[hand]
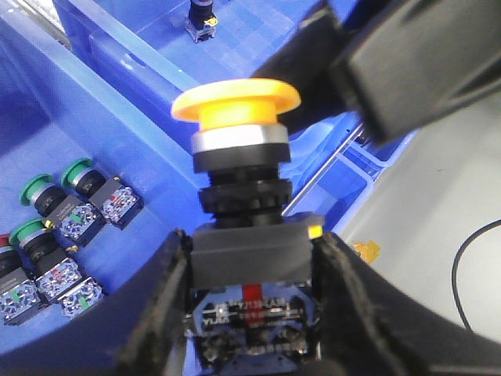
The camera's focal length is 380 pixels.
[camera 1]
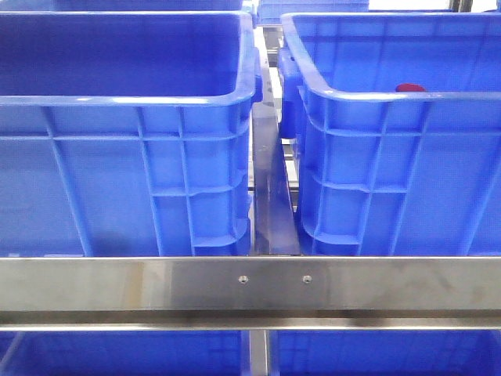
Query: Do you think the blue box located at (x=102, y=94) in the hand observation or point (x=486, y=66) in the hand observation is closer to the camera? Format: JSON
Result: {"value": "point (x=486, y=66) in the hand observation"}
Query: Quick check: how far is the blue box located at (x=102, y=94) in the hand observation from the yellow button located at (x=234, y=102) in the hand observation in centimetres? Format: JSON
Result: {"value_cm": 20.6}
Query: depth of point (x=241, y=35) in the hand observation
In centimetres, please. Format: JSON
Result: {"value_cm": 55.6}
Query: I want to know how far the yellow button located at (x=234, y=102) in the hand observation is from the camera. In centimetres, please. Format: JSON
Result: {"value_cm": 10.9}
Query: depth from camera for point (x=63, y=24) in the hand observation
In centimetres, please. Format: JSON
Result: {"value_cm": 38.2}
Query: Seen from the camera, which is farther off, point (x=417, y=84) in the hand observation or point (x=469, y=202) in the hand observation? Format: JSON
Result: {"value": "point (x=469, y=202) in the hand observation"}
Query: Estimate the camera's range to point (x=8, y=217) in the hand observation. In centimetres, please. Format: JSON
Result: {"value_cm": 39.1}
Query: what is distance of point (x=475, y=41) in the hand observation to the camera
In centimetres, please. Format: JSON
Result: {"value_cm": 8.3}
